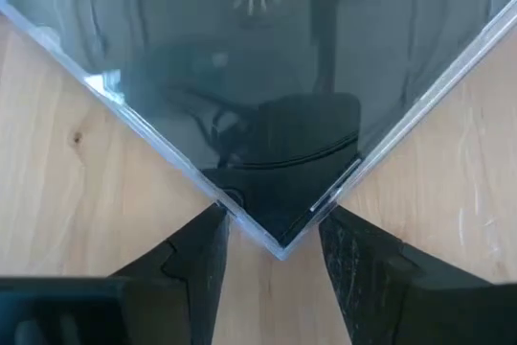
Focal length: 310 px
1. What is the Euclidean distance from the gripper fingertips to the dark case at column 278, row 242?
1.0 cm.
